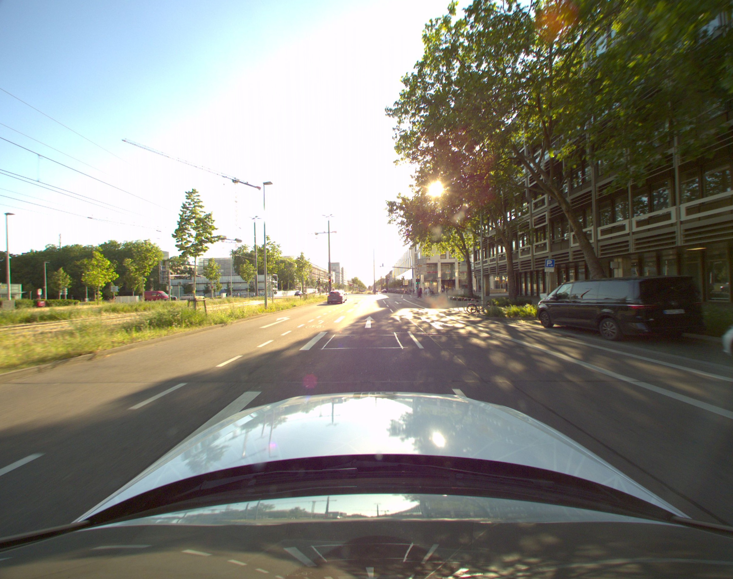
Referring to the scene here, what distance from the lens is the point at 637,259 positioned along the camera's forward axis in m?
21.6

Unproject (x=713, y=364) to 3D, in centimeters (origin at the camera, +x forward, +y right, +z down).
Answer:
(560, 698, 154)

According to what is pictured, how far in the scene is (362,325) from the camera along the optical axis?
11.8 m

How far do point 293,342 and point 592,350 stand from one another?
26.6 ft

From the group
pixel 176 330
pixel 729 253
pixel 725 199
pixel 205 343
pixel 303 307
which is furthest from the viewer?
pixel 303 307

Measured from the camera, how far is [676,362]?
5.86m

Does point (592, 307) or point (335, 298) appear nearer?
point (592, 307)

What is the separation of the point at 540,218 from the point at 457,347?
77.0ft

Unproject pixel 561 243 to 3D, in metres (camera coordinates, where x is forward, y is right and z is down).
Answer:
(24.03, 16.63, -3.80)

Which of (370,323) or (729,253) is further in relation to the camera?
(729,253)

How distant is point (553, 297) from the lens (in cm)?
1086

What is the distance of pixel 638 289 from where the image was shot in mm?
7540

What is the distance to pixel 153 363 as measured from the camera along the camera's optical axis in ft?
19.2

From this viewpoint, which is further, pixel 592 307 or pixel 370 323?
pixel 370 323

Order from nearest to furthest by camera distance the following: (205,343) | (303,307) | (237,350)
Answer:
(237,350)
(205,343)
(303,307)

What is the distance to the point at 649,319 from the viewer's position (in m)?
7.43

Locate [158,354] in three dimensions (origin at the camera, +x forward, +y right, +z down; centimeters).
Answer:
(664, -516, 160)

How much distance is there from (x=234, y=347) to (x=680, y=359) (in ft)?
35.3

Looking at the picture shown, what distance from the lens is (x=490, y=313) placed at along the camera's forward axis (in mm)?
15425

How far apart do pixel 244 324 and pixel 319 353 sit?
7.08 metres

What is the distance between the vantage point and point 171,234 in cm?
1206

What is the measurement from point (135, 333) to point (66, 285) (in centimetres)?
6270

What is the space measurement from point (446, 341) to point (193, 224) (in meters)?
12.6
